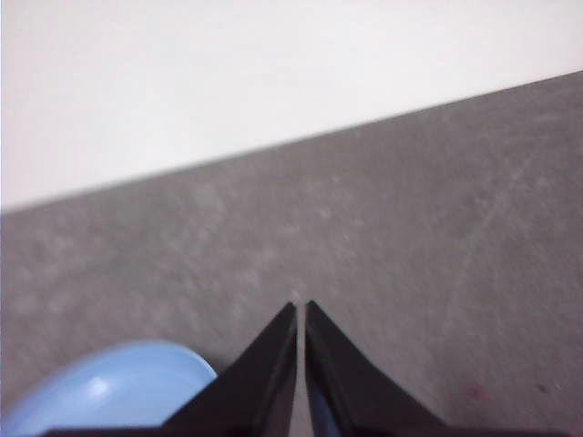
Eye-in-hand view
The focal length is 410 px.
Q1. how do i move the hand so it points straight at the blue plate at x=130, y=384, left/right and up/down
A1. 5.2in left, 6.7in down.

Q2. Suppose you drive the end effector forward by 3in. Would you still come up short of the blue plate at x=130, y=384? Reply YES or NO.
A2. YES.

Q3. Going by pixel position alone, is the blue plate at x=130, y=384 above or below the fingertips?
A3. Below.

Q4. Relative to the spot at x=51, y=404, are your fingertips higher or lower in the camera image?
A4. Higher.

